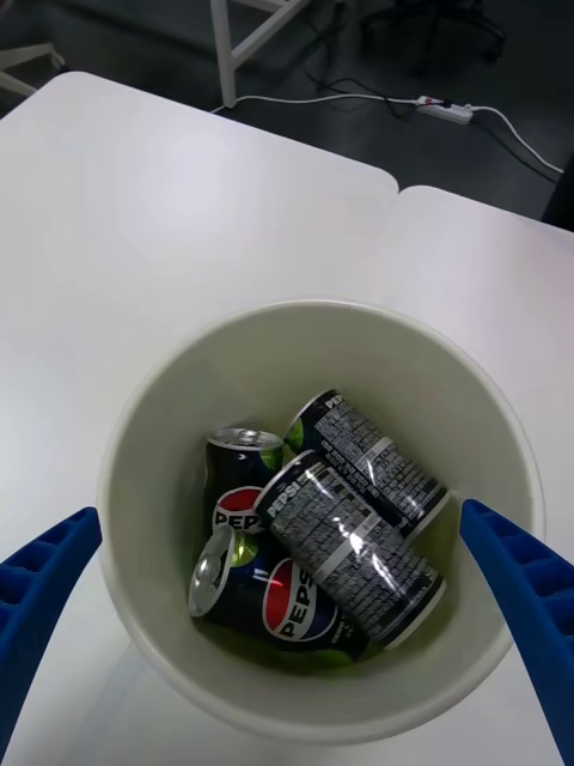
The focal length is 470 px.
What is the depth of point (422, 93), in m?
2.044
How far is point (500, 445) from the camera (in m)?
0.240
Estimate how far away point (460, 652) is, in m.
0.204
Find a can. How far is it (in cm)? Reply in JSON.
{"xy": [370, 570], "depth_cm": 24.4}
